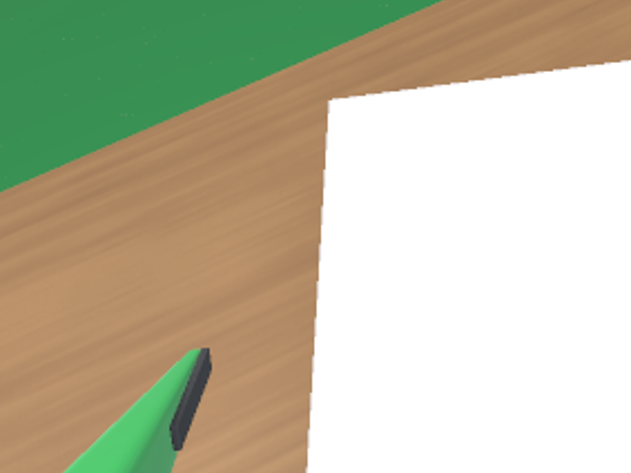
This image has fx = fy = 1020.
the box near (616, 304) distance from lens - 9.6 in
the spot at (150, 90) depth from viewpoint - 68.6 in
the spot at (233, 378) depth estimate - 12.6 in
